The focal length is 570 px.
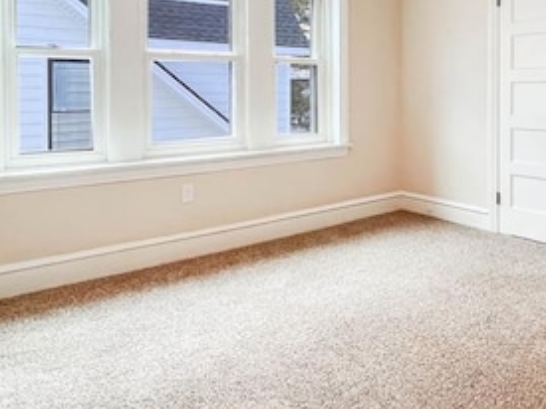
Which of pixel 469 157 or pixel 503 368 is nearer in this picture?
pixel 503 368

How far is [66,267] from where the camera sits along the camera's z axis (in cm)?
375

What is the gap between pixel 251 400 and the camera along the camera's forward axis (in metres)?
2.37

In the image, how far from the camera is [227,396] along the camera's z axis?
2.41 m

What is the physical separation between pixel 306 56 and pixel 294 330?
2.52 meters

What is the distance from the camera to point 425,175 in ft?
16.5

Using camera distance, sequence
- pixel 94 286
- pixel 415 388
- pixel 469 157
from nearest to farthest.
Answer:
pixel 415 388, pixel 94 286, pixel 469 157

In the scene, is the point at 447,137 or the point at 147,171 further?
the point at 447,137

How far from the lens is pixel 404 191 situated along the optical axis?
5264 millimetres

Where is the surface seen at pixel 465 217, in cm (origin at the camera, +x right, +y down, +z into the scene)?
(163, 10, 469)

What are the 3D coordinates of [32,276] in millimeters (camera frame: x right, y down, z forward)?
(-1338, 373, 3649)

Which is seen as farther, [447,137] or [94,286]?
[447,137]

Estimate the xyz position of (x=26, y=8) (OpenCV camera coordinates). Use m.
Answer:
(-1.44, -1.18, 3.50)

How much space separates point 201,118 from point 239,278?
49.9 inches

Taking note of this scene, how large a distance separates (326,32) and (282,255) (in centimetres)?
191

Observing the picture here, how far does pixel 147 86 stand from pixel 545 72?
2.80 meters

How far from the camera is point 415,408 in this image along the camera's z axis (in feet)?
7.24

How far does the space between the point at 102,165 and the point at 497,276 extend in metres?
2.56

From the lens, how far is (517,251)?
3.95 meters

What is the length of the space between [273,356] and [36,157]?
194 centimetres

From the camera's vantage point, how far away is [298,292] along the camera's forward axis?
3.44 metres

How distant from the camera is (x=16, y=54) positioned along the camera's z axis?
3470mm

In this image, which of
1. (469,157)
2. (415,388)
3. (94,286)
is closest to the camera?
(415,388)
